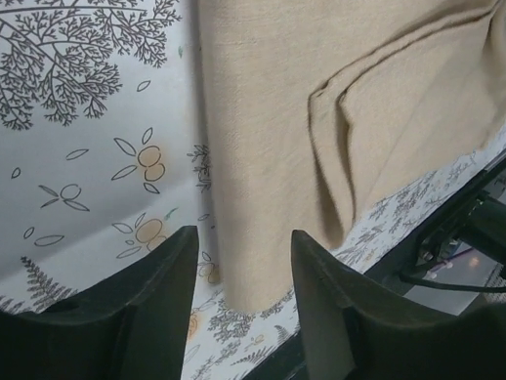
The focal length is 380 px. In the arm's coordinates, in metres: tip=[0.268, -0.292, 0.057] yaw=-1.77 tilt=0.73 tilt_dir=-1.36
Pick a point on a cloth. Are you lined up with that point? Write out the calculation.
Cloth: pixel (358, 69)
Where the gripper would land, going straight down: (192, 194)
Offset right in the picture ≈ 0.099 m
Offset up in the picture ≈ 0.039 m
Picture right, in the arm's axes = (cos(yaw), sin(yaw)) = (cos(-1.77), sin(-1.77)) = (-0.198, -0.980)
Picture up, in the arm's axes = (-sin(yaw), cos(yaw)) = (0.980, -0.198)
Move = offset right × picture right + offset up × picture up = 0.099 × (-0.198, -0.980) + 0.039 × (0.980, -0.198) = (0.019, -0.105) m
New position = tip + move = (0.268, -0.292) + (0.019, -0.105) = (0.287, -0.397) m
Distance to move = √(0.019² + (-0.105)²) = 0.107 m
Lined up (within 0.02 m)? 0.107 ≥ 0.02, so no
